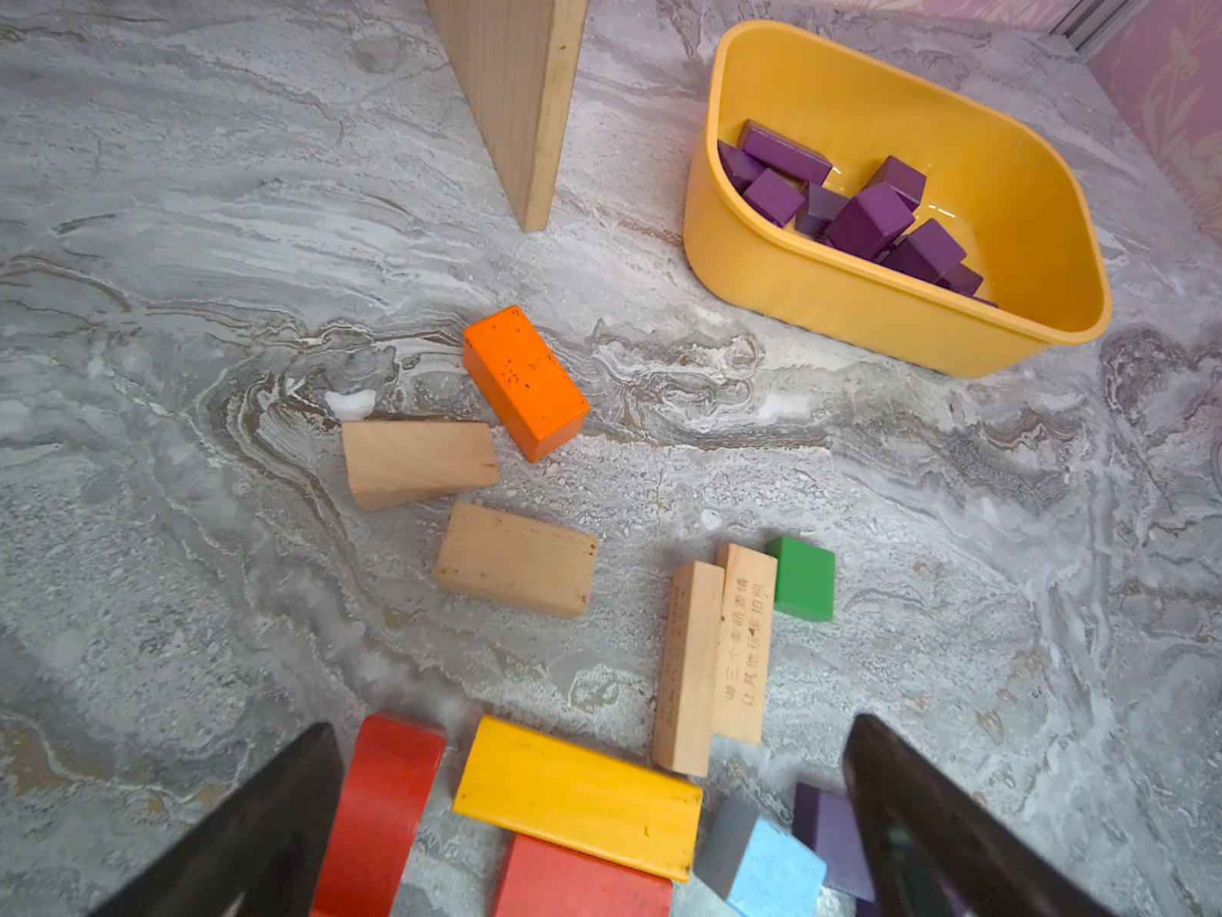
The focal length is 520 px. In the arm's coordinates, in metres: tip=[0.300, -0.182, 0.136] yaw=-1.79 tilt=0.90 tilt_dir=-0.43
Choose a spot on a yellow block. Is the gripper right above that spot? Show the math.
Yellow block: at (542, 788)
Going straight down, the gripper lands at: (517, 711)
Error right in the picture ~ 0.008 m
Error up in the picture ~ -0.023 m
Picture right, in the arm's axes = (cos(yaw), sin(yaw)) = (cos(-1.79), sin(-1.79)) = (-0.217, -0.976)
Picture up, in the arm's axes = (-sin(yaw), cos(yaw)) = (0.976, -0.217)
Move = error right * picture right + error up * picture up = 0.008 * (-0.217, -0.976) + (-0.023) * (0.976, -0.217) = (-0.024, -0.003) m
Target = tip + move = (0.300, -0.182) + (-0.024, -0.003) = (0.276, -0.185) m
Length of the move = sqrt((-0.024)**2 + (-0.003)**2) = 0.024 m
Lined up (within 0.02 m)? 0.024 >= 0.02, so no
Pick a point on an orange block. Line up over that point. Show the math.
Orange block: at (532, 393)
Going straight down, the gripper lands at: (517, 711)
Error right in the picture ~ -0.004 m
Error up in the picture ~ 0.120 m
Picture right, in the arm's axes = (cos(yaw), sin(yaw)) = (cos(-1.79), sin(-1.79)) = (-0.217, -0.976)
Picture up, in the arm's axes = (-sin(yaw), cos(yaw)) = (0.976, -0.217)
Move = error right * picture right + error up * picture up = -0.004 * (-0.217, -0.976) + 0.120 * (0.976, -0.217) = (0.118, -0.022) m
Target = tip + move = (0.300, -0.182) + (0.118, -0.022) = (0.418, -0.204) m
Length of the move = sqrt(0.118**2 + (-0.022)**2) = 0.120 m
Already lined up (within 0.02 m)? 0.120 >= 0.02, so no
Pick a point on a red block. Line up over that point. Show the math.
Red block: at (557, 880)
Going straight down, the gripper lands at: (517, 711)
Error right in the picture ~ 0.014 m
Error up in the picture ~ -0.049 m
Picture right, in the arm's axes = (cos(yaw), sin(yaw)) = (cos(-1.79), sin(-1.79)) = (-0.217, -0.976)
Picture up, in the arm's axes = (-sin(yaw), cos(yaw)) = (0.976, -0.217)
Move = error right * picture right + error up * picture up = 0.014 * (-0.217, -0.976) + (-0.049) * (0.976, -0.217) = (-0.051, -0.003) m
Target = tip + move = (0.300, -0.182) + (-0.051, -0.003) = (0.249, -0.185) m
Length of the move = sqrt((-0.051)**2 + (-0.003)**2) = 0.051 m
Already lined up (within 0.02 m)? 0.051 >= 0.02, so no
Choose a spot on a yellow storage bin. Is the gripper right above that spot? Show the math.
Yellow storage bin: at (1006, 196)
Going straight down, the gripper lands at: (517, 711)
Error right in the picture ~ 0.310 m
Error up in the picture ~ 0.296 m
Picture right, in the arm's axes = (cos(yaw), sin(yaw)) = (cos(-1.79), sin(-1.79)) = (-0.217, -0.976)
Picture up, in the arm's axes = (-sin(yaw), cos(yaw)) = (0.976, -0.217)
Move = error right * picture right + error up * picture up = 0.310 * (-0.217, -0.976) + 0.296 * (0.976, -0.217) = (0.222, -0.367) m
Target = tip + move = (0.300, -0.182) + (0.222, -0.367) = (0.522, -0.549) m
Length of the move = sqrt(0.222**2 + (-0.367)**2) = 0.429 m
Lined up (within 0.02 m)? 0.429 >= 0.02, so no
